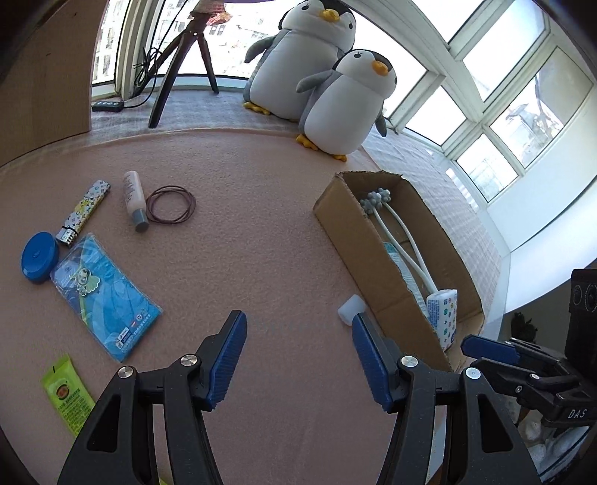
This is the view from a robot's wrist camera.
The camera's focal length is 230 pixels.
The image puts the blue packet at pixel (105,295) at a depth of 5.2 inches.
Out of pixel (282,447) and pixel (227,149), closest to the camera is pixel (282,447).
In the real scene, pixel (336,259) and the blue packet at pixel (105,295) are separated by 9.5 inches, point to point.
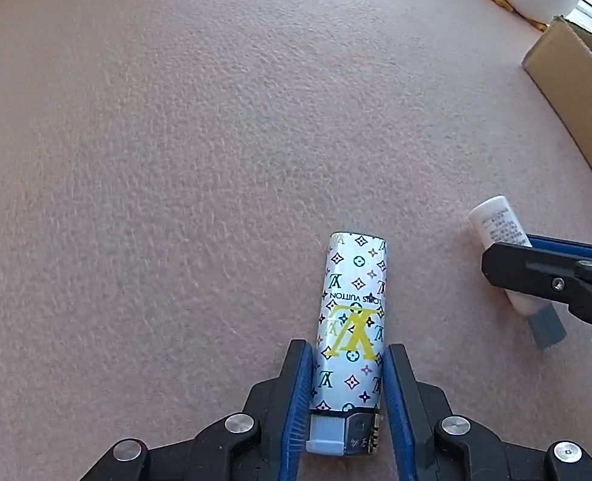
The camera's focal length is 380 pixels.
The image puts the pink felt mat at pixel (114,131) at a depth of 6.1 inches.
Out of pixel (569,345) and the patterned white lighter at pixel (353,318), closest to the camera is the patterned white lighter at pixel (353,318).
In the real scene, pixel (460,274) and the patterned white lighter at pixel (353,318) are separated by 2.5 inches, point to point.
